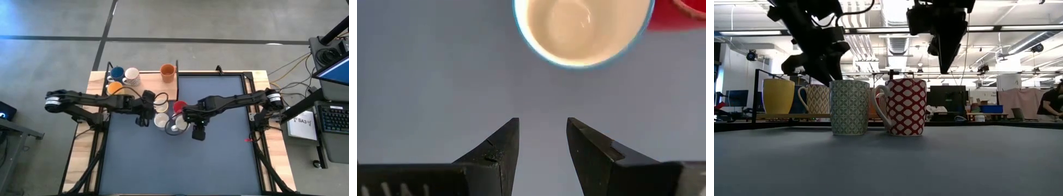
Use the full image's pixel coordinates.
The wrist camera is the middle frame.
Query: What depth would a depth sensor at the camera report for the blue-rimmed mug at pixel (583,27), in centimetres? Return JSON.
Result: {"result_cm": 20.1}
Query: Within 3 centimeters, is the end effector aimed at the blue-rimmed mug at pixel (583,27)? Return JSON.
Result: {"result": false}
